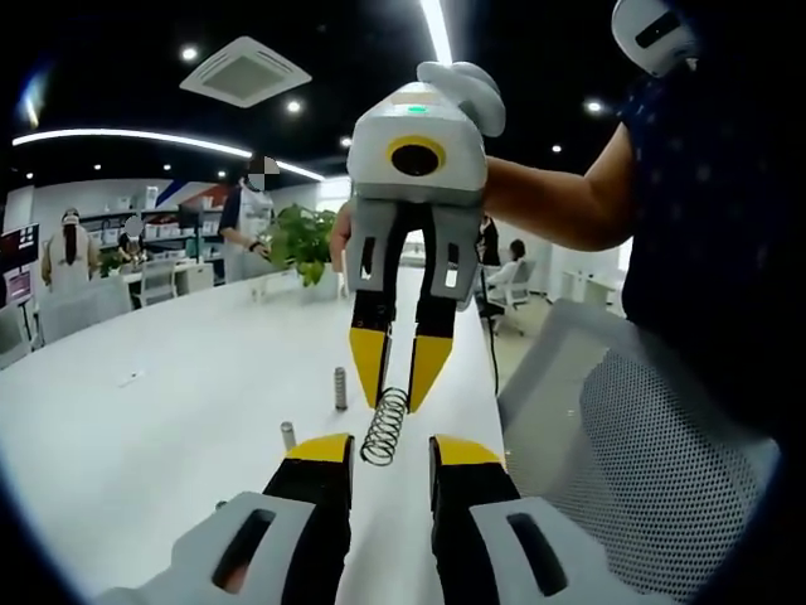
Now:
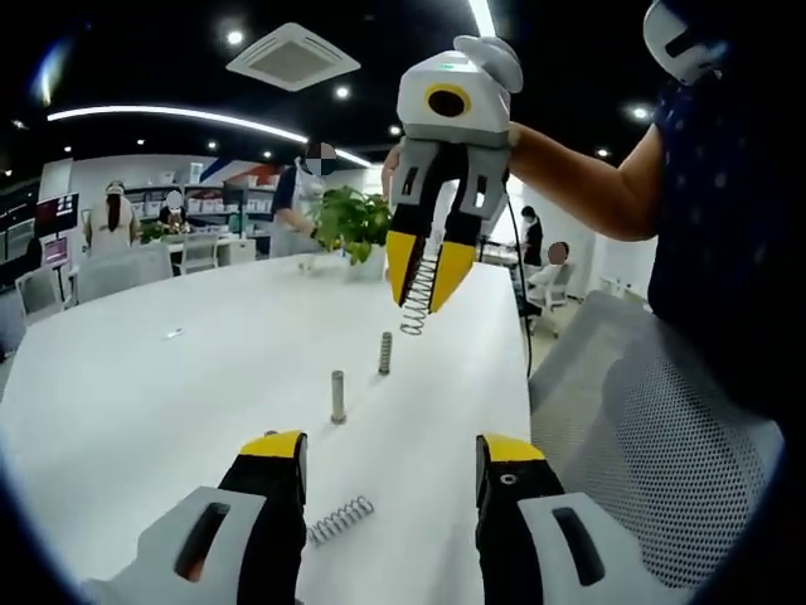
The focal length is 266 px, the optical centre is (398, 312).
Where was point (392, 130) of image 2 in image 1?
[342, 142]
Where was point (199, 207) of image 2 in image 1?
[156, 232]
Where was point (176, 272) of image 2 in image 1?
[136, 305]
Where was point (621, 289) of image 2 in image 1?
[583, 280]
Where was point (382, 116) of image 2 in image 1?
[332, 127]
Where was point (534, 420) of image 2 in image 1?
[506, 439]
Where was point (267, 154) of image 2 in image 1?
[221, 174]
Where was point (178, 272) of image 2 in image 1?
[138, 304]
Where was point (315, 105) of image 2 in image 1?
[266, 120]
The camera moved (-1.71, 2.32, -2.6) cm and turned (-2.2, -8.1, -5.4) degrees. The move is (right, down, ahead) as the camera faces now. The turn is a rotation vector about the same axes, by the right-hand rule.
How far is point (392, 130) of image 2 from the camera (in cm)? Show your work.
In image 1: (342, 142)
Lens distortion: too large to triangulate
Estimated depth ≈ 378.9 cm
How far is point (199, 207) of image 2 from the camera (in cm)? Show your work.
In image 1: (156, 232)
Lens distortion: too large to triangulate
Estimated depth ≈ 338.2 cm
